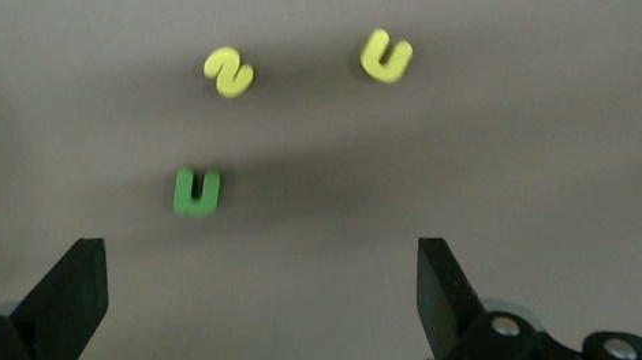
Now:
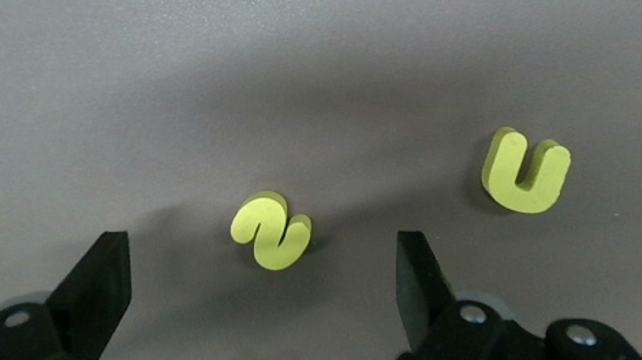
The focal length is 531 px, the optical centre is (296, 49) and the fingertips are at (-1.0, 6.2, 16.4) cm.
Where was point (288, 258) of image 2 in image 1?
[239, 89]
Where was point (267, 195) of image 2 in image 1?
[229, 48]
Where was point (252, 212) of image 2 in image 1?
[218, 55]
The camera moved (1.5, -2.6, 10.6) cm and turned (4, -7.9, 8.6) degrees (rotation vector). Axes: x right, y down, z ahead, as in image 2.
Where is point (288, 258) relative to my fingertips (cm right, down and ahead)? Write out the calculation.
In image 1: (239, 89)
Lens distortion: small
Without the rotation = (239, 89) rotated by (-4, 7.9, -8.6) degrees = (321, 129)
Disparity in y = 129 - 258 = -129 px
Pixels from centre = 129 - 49 = 80 px
Depth = (focal length * move down - pixels from centre * move ahead) / disparity = (531 * (-2.6) - 80 * 10.6) / (-129) = (-1380.6 - 848) / (-129) = -2228.6 / (-129) = 17.3 cm
Right of the camera = (x - centre x) * depth / focal length = (288 - 296) * 17.3 / 531 = -0.3 cm
Down from the camera = (y - centre y) * depth / focal length = (258 - 49) * 17.3 / 531 = 6.8 cm
Offset = (right, down, depth) - fingertips = (-0.3, 6.8, 17.3) - (-1.0, 6.2, 16.4) = (0.7, 0.6, 0.9) cm
Would the fingertips close on that exact spot? maybe
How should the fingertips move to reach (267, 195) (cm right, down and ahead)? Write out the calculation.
In image 1: (229, 48)
Lens distortion: small
Without the rotation = (229, 48) rotated by (-4, 7.9, -8.6) degrees = (306, 89)
Disparity in y = 89 - 195 = -106 px
Pixels from centre = 89 - 49 = 40 px
Depth = (focal length * move down - pixels from centre * move ahead) / disparity = (531 * (-2.6) - 40 * 10.6) / (-106) = (-1380.6 - 424) / (-106) = -1804.6 / (-106) = 17.0 cm
Right of the camera = (x - centre x) * depth / focal length = (267 - 296) * 17.0 / 531 = -0.9 cm
Down from the camera = (y - centre y) * depth / focal length = (195 - 49) * 17.0 / 531 = 4.7 cm
Offset = (right, down, depth) - fingertips = (-0.9, 4.7, 17.0) - (-1.0, 6.2, 16.4) = (0.1, -1.5, 0.6) cm
Would the fingertips close on that exact spot? maybe
